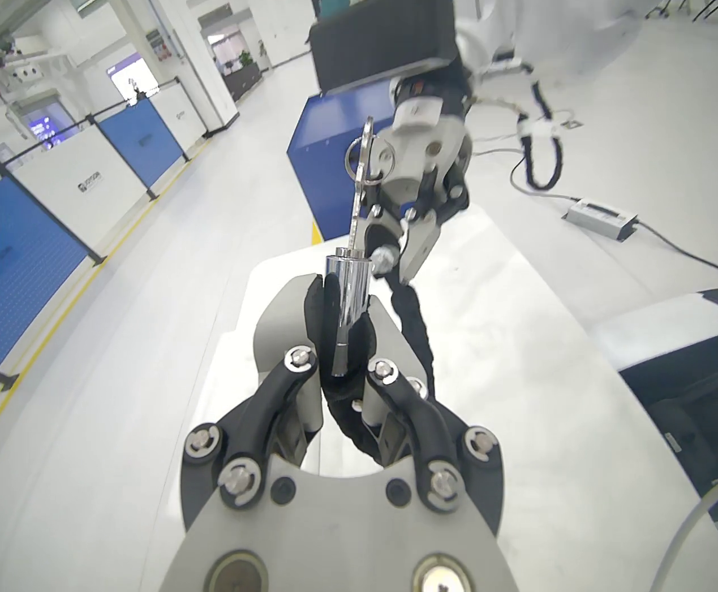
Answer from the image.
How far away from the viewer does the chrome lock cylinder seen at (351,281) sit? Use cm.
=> That's 11.3 cm.
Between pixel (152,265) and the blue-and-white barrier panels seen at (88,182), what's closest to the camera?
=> I'd say pixel (152,265).
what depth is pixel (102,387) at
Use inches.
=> It's 56.1 in away.
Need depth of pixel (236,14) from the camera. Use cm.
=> Around 488.1 cm.
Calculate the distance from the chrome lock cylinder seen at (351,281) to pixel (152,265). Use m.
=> My estimate is 2.831 m.
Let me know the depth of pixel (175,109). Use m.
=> I'd estimate 4.398 m.
